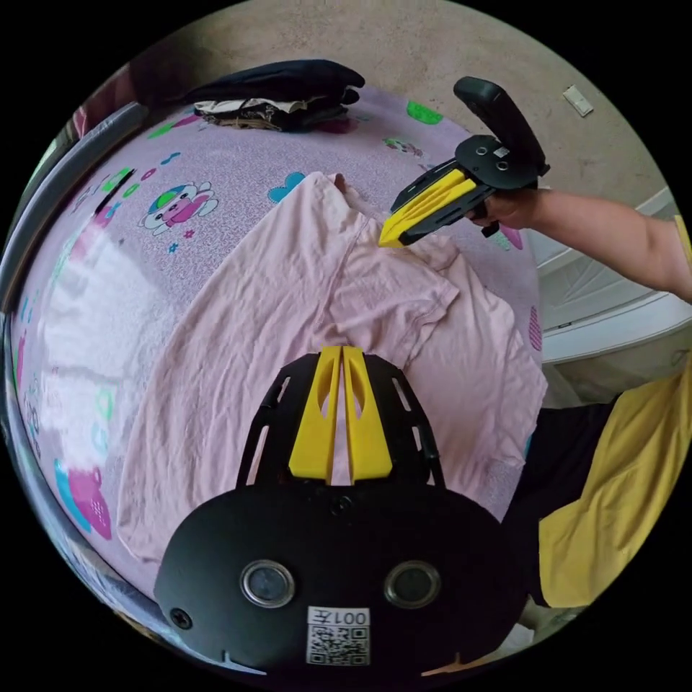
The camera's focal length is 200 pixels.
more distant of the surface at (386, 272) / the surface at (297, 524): surface at (386, 272)
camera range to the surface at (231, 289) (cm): 20.3
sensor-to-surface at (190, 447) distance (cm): 16.0
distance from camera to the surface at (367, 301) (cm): 24.0
